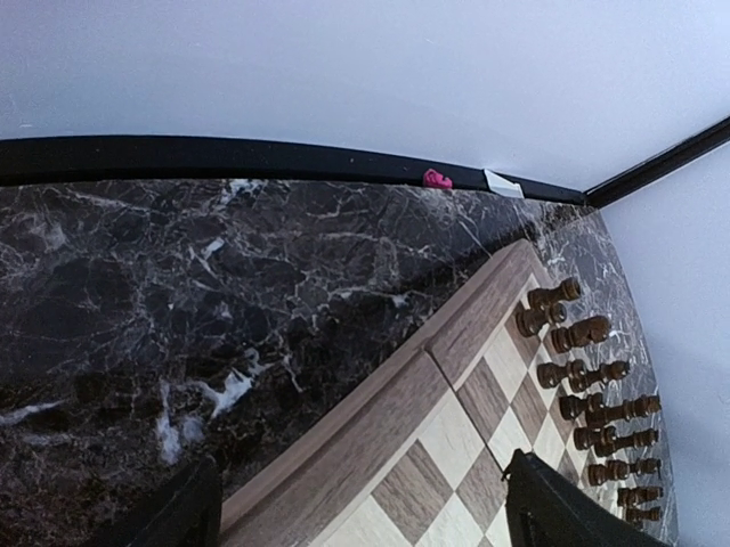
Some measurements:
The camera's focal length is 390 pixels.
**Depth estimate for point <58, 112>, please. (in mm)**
116 millimetres.

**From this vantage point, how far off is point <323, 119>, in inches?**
7.7 inches.

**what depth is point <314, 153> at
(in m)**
0.211 metres.

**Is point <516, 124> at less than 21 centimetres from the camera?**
Nope.

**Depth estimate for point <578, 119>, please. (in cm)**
28.2 centimetres.

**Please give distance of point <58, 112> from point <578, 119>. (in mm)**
361 millimetres.

